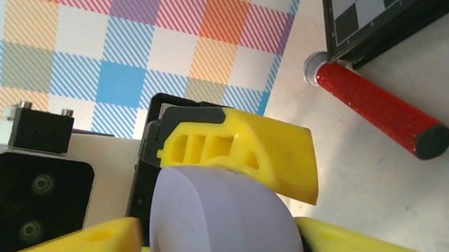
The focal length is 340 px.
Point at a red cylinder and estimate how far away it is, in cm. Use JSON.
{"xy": [418, 131], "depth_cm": 30.4}
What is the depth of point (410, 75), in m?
0.37
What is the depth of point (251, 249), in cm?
6.5
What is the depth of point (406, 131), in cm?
31.5
